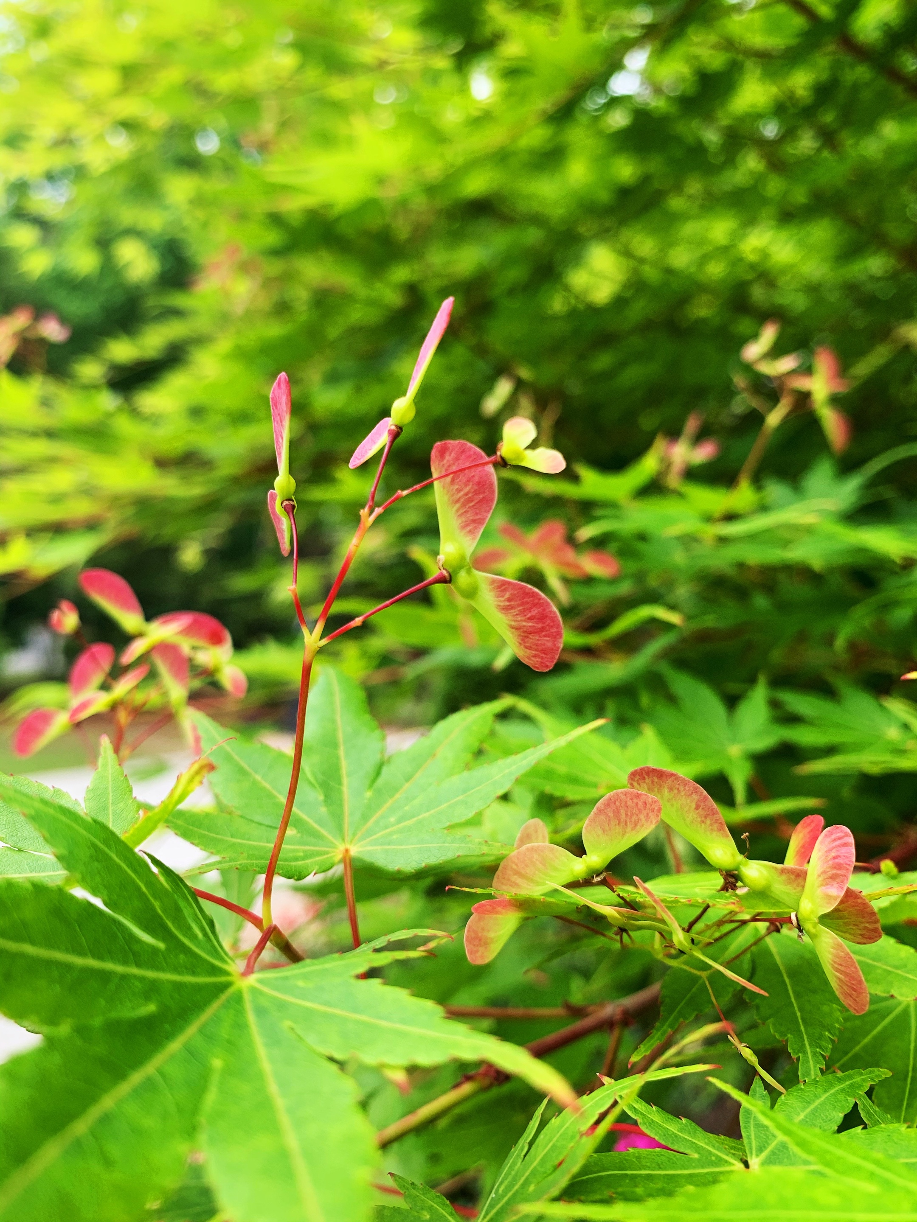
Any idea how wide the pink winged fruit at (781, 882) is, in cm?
1.1 cm
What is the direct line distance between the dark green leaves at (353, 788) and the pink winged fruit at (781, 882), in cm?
5.8 cm
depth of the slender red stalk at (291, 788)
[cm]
10.0 cm
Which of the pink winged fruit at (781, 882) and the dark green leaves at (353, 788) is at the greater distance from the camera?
the dark green leaves
